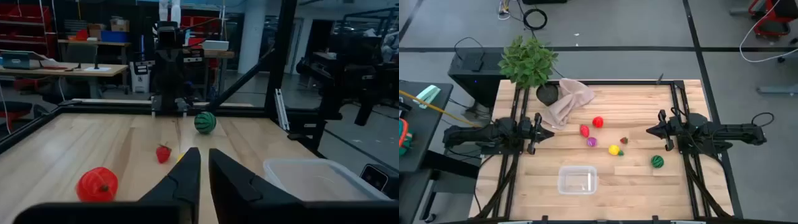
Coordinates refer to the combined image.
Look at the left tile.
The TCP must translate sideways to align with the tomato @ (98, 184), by 14 cm left.
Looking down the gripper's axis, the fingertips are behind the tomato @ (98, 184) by 17 cm.
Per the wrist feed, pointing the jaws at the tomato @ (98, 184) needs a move down.
